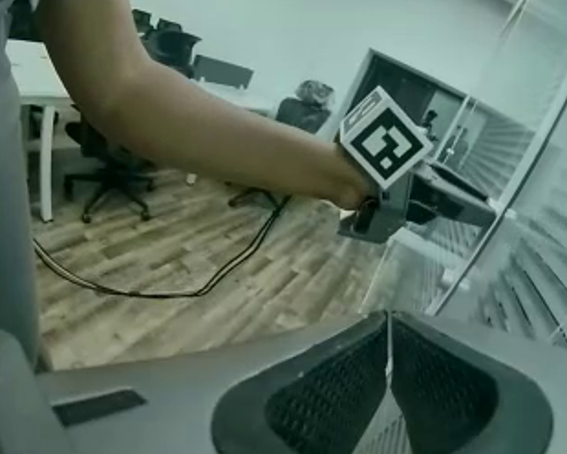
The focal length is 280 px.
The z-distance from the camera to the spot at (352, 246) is 8.9 ft.
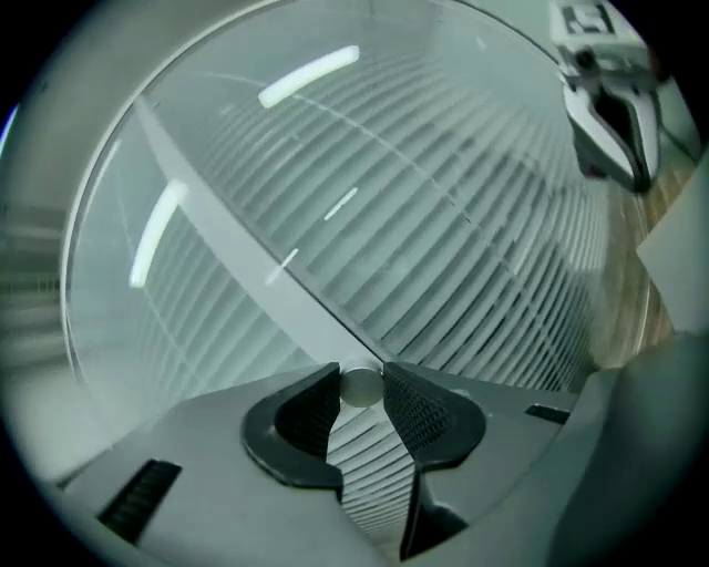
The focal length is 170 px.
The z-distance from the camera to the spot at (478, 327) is 0.5 ft.
